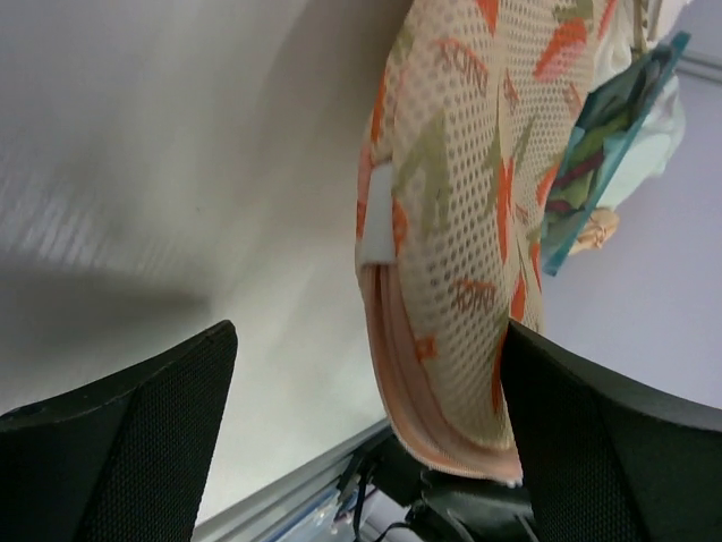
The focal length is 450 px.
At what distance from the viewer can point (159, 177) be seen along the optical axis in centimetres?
10.8

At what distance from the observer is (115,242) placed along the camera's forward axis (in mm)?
107

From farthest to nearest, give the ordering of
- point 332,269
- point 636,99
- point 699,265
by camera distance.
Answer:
1. point 699,265
2. point 636,99
3. point 332,269

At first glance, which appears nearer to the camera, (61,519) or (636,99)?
(61,519)

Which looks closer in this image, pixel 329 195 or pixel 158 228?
pixel 158 228

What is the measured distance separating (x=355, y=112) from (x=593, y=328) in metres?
0.741

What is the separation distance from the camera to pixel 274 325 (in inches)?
7.59

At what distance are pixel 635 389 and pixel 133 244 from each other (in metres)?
0.118

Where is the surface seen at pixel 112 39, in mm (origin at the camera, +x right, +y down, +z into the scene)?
(-47, -44, 85)

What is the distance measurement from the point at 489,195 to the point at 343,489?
0.437 meters

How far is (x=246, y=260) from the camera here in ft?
0.503

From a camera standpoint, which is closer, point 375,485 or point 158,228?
point 158,228

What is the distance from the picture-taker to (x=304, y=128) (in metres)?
0.146

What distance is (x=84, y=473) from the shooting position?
0.071m

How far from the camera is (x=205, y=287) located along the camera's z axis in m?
0.142

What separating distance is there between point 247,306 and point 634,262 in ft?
2.569

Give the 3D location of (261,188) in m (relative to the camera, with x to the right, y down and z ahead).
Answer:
(-0.032, -0.026, 0.142)

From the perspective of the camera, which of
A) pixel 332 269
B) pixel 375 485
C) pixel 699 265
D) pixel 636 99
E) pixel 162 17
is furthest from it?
pixel 699 265

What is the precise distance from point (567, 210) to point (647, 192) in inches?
10.06

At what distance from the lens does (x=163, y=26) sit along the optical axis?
0.092 metres

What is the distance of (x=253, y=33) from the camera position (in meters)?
0.111

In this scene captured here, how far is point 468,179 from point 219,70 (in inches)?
2.59

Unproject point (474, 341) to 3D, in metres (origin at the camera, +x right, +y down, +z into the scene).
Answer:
(0.029, 0.018, 0.112)
